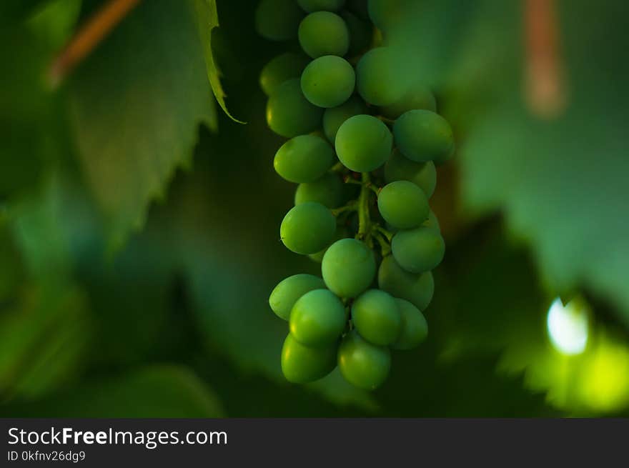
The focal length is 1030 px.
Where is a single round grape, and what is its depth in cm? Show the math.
Pixel: (363, 143)
Opposite edges: (354, 170), (372, 116)
Size in pixels = √((372 − 354)² + (170 − 116)²) = 57 px
Real size ≈ 1.3 cm
Depth = focal length × real size ÷ size in pixels = 1030 × 1.3 ÷ 57 = 23.5 cm
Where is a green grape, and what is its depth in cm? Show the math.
Pixel: (304, 158)
Opposite edges: (274, 166), (333, 151)
Size in pixels = √((333 − 274)² + (166 − 151)²) = 61 px
Real size ≈ 1.5 cm
Depth = focal length × real size ÷ size in pixels = 1030 × 1.5 ÷ 61 = 25.3 cm
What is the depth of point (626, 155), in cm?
23.1
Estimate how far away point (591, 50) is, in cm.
23.6
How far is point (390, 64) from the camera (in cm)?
24.6
